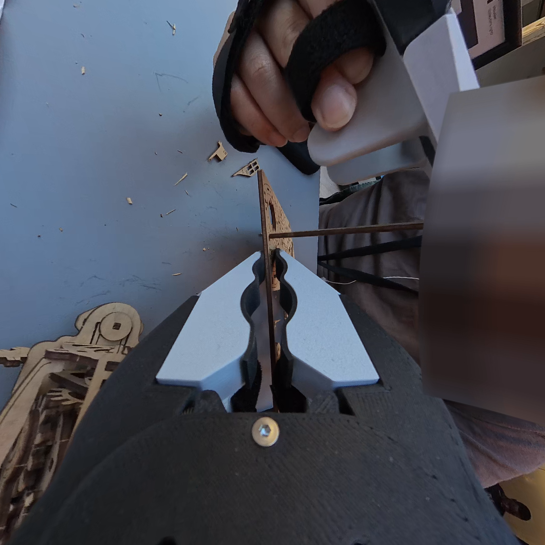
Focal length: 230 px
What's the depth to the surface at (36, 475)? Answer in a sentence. In camera coordinates, the surface at (36, 475) has a depth of 75 mm.
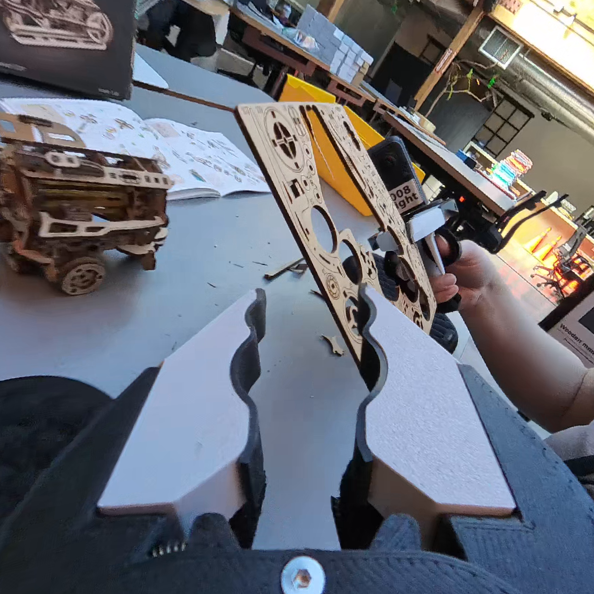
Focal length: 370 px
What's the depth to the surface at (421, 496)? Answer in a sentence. In camera coordinates, the surface at (421, 496) has a depth of 61 mm.
